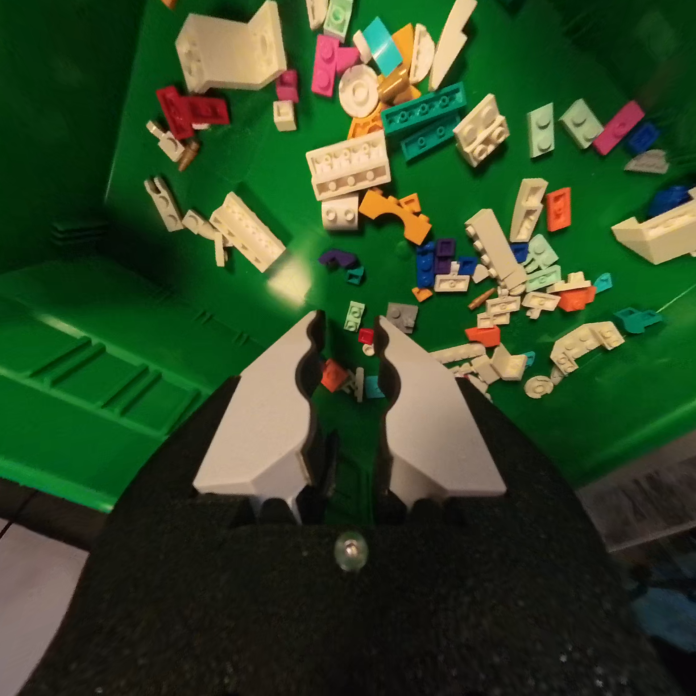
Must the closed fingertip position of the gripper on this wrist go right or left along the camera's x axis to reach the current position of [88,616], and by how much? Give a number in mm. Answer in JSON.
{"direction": "left", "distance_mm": 41}

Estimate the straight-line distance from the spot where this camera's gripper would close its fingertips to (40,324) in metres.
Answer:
0.126

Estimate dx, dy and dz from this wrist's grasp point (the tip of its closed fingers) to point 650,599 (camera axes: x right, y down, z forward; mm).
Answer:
(1609, 1351, 1399)

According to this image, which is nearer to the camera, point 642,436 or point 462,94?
point 462,94

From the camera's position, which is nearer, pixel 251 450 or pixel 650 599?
pixel 251 450

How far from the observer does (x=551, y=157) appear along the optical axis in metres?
0.123

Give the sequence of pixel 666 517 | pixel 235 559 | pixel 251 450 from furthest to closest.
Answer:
pixel 666 517
pixel 251 450
pixel 235 559

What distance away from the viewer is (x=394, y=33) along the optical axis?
4.20 inches

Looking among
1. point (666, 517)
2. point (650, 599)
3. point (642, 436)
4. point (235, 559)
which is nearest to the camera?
point (235, 559)

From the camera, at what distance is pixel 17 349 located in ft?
0.339

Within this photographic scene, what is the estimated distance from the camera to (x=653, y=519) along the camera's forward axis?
4.556ft

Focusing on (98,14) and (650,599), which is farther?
(650,599)

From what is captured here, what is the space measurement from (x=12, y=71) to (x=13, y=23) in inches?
0.46

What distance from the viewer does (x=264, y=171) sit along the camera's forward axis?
13.0 centimetres

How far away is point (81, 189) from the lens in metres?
0.125

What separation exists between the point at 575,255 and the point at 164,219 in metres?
0.199

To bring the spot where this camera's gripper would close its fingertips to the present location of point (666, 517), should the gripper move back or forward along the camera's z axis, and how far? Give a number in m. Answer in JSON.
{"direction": "forward", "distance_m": 1.221}

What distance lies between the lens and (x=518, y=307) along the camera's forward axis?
0.501 ft

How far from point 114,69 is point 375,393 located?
187 mm

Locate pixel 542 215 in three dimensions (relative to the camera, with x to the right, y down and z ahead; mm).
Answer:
(90, -61, 135)

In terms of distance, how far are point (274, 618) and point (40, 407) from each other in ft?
0.353

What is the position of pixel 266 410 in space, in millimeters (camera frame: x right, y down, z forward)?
(-23, 18, 82)

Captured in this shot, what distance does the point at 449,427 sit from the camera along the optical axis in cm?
7.8

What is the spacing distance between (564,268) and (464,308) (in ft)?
0.165

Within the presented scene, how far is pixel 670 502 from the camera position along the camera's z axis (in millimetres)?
1329

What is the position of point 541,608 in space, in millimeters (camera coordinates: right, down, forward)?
(29, 39, 43)

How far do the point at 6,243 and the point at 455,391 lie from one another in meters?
0.173
